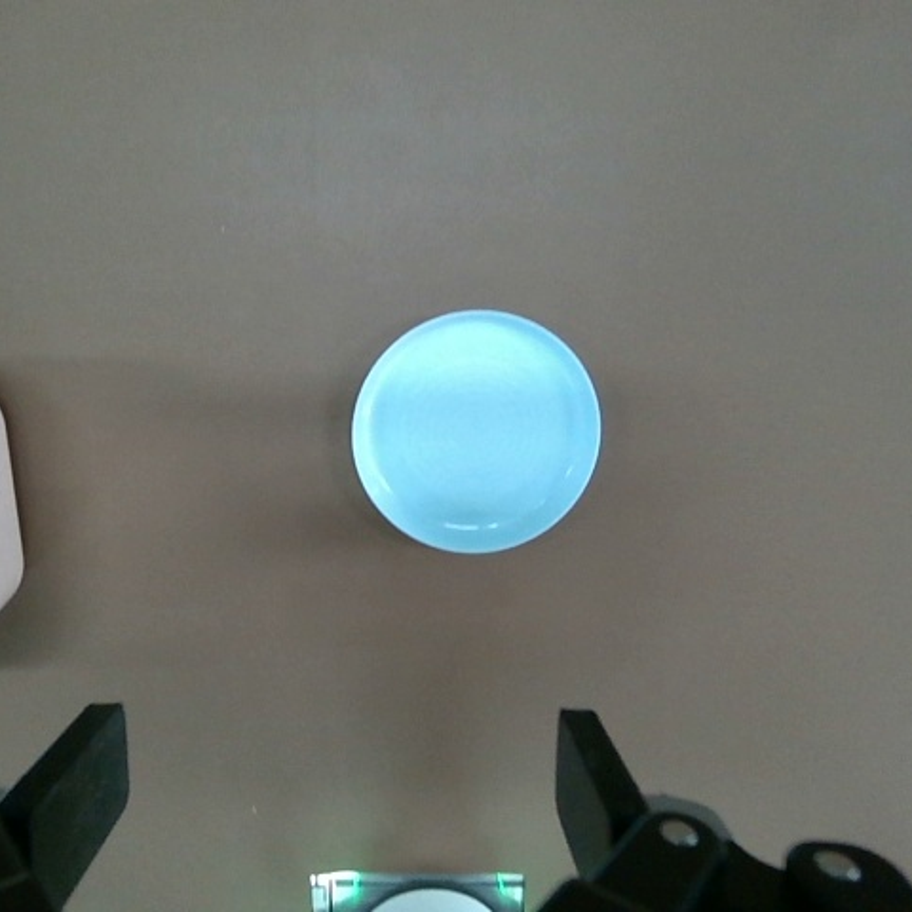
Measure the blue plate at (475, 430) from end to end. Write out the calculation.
True span ≈ 18.7 cm
Opposite edges: (350, 432), (601, 432)
Apparent span = 601 − 350 = 251 px
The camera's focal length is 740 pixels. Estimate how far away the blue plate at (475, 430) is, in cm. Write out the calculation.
Distance from the camera = focal length × true span ÷ apparent span = 740 × 18.7 ÷ 251 = 55.1 cm
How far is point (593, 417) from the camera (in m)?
0.544
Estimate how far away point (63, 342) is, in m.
0.546
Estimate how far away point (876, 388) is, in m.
0.560
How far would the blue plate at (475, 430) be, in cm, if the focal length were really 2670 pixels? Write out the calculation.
Distance from the camera = focal length × true span ÷ apparent span = 2670 × 18.7 ÷ 251 = 198.9 cm
